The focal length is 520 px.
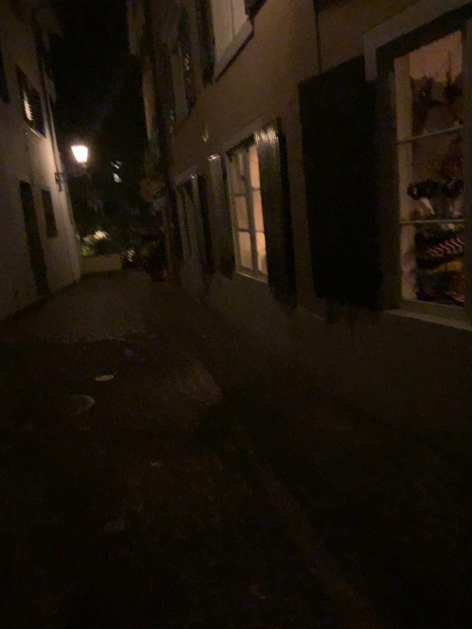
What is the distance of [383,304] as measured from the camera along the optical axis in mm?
3334

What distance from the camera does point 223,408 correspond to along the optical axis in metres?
4.23

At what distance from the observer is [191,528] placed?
263 cm

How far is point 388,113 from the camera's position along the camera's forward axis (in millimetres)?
3121

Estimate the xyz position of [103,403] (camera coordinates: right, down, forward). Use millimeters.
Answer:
(-1178, 854, 4695)

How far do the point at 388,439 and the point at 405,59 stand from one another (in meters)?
2.37

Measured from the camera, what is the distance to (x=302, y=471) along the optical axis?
304 cm

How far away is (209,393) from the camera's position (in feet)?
15.2

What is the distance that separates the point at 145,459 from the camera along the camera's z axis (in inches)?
136

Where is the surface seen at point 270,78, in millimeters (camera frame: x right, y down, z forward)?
(298, -1924, 4406)

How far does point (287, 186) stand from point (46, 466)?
9.21 feet

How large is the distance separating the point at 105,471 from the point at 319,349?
1.88 meters

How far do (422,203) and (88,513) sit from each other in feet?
8.63

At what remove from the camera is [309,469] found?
120 inches

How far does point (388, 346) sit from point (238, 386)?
5.78 ft

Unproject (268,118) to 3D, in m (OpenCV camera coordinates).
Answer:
(0.29, -1.64, 4.53)

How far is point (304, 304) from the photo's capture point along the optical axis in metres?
4.30

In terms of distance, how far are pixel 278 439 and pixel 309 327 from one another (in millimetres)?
1162
